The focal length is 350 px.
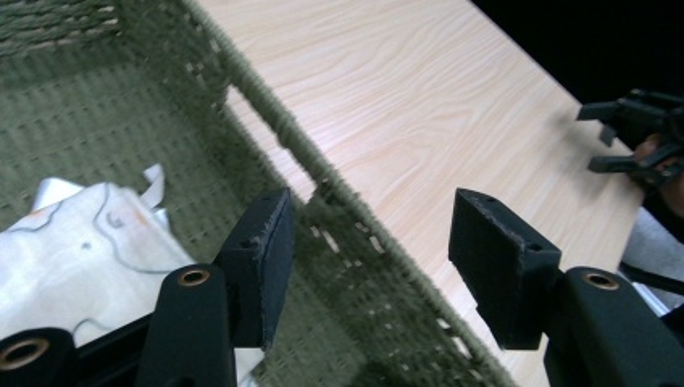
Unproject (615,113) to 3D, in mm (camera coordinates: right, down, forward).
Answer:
(360, -106, 458)

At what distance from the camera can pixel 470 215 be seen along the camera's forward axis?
9.1cm

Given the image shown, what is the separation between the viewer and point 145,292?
20.2 cm

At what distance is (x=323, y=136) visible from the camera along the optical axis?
0.32 m

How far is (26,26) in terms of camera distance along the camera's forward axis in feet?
0.80

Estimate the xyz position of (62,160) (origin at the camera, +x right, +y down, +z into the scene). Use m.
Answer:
(-0.187, -0.022, 0.232)

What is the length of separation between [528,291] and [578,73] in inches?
45.06

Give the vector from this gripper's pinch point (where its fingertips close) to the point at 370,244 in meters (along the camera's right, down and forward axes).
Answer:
(0.003, 0.016, 0.049)

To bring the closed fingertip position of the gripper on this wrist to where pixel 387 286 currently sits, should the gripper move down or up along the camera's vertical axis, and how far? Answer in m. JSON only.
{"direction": "down", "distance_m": 0.037}

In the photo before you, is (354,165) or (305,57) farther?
(305,57)

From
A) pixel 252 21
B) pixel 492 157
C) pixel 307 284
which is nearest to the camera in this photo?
pixel 307 284

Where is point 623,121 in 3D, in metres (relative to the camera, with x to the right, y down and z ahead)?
(0.374, -0.096, 0.461)

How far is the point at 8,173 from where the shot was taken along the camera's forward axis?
0.715 ft

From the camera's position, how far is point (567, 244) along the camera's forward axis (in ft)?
1.22

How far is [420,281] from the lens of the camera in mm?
149

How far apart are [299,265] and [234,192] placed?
7.3 cm

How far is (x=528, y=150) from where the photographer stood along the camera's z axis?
1.402ft

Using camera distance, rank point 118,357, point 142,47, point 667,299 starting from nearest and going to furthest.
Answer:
point 118,357 < point 142,47 < point 667,299

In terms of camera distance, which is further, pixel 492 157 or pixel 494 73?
pixel 494 73

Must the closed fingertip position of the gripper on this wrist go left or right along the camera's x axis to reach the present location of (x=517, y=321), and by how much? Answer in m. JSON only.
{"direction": "right", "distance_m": 0.027}

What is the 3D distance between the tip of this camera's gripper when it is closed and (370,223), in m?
0.04

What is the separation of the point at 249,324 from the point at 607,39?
3.817 feet

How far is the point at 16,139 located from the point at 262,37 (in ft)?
0.72

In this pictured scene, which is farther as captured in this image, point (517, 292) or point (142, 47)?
point (142, 47)

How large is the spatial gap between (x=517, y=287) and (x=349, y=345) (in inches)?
7.50

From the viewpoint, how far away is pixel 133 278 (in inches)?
7.97

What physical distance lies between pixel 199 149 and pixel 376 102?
189 millimetres
